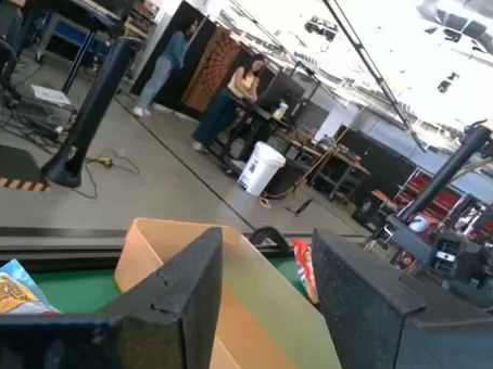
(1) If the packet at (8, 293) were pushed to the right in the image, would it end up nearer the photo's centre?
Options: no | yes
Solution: yes
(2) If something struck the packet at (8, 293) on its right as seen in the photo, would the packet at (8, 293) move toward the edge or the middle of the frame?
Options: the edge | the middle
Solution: the edge
